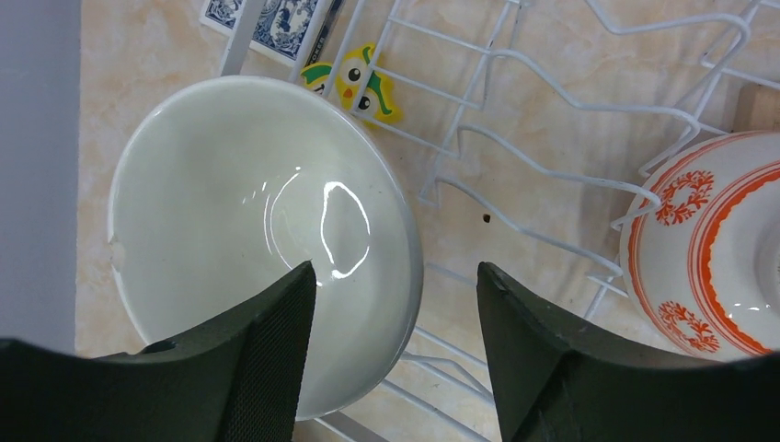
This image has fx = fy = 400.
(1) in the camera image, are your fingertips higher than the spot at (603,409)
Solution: Yes.
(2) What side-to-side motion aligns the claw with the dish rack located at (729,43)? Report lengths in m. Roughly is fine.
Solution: Right by 0.18 m.
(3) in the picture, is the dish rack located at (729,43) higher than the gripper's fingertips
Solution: Yes.
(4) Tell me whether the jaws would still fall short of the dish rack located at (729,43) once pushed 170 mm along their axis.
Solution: No.
